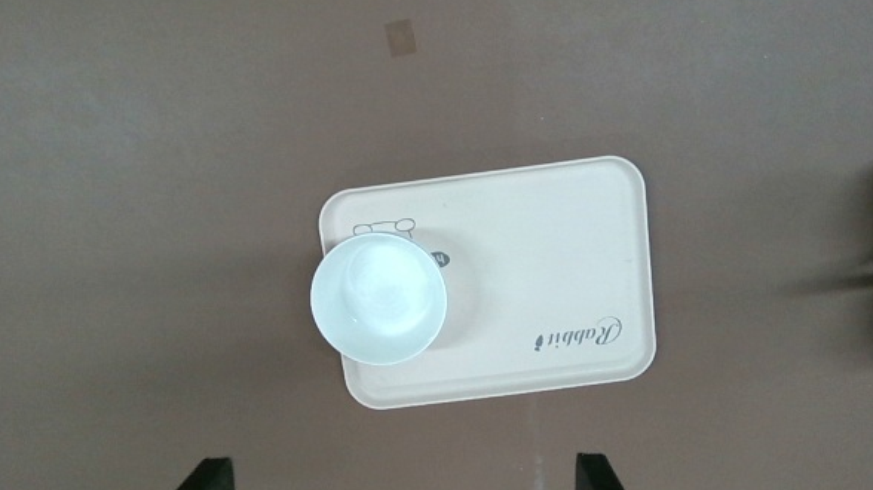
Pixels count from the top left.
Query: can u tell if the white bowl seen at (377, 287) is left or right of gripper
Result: Left
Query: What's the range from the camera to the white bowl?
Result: 53.9 centimetres
